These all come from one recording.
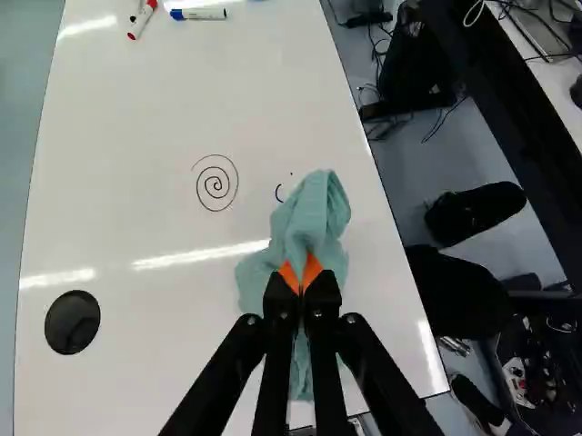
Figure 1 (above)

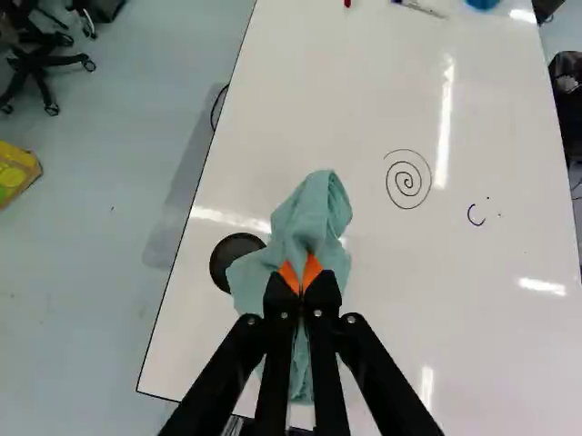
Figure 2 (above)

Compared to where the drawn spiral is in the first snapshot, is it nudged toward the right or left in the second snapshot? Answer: Right
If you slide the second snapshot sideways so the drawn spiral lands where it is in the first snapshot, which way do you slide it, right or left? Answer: Left
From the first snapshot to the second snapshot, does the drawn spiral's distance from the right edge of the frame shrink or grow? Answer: Shrink
